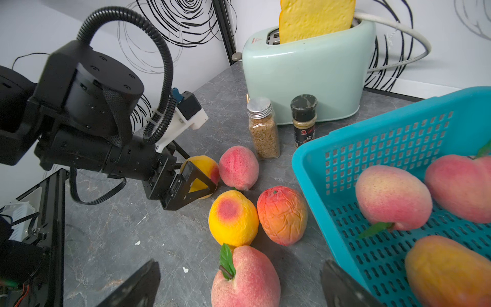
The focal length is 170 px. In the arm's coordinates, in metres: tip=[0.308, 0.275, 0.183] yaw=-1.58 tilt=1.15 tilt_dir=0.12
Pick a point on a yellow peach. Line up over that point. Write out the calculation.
Yellow peach: pixel (203, 162)
Going straight down, the gripper lands at: (271, 275)
Offset right in the picture ≈ -0.112 m
Offset up in the picture ≈ 0.167 m
Picture right, in the arm's axes = (cos(yaw), sin(yaw)) = (cos(-1.58), sin(-1.58)) = (-0.009, -1.000)
Picture up, in the arm's axes = (-sin(yaw), cos(yaw)) = (1.000, -0.009)
Move = offset right * picture right + offset up * picture up = -0.112 * (-0.009, -1.000) + 0.167 * (1.000, -0.009) = (0.168, 0.110) m
Goal = tip + move = (0.308, 0.275) + (0.168, 0.110) = (0.476, 0.385) m
Length of the move = sqrt(0.168^2 + 0.110^2) = 0.201 m
Lined up before moving (within 0.02 m)? 0.201 >= 0.02, so no
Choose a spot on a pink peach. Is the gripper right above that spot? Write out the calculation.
Pink peach: pixel (249, 284)
Going straight down, the gripper lands at: (271, 275)
Offset right in the picture ≈ -0.022 m
Offset up in the picture ≈ -0.008 m
Picture right, in the arm's axes = (cos(yaw), sin(yaw)) = (cos(-1.58), sin(-1.58)) = (-0.009, -1.000)
Picture up, in the arm's axes = (-sin(yaw), cos(yaw)) = (1.000, -0.009)
Move = offset right * picture right + offset up * picture up = -0.022 * (-0.009, -1.000) + (-0.008) * (1.000, -0.009) = (-0.008, 0.022) m
Goal = tip + move = (0.308, 0.275) + (-0.008, 0.022) = (0.300, 0.297) m
Length of the move = sqrt((-0.008)^2 + 0.022^2) = 0.023 m
Lined up (within 0.02 m)? 0.023 >= 0.02, so no
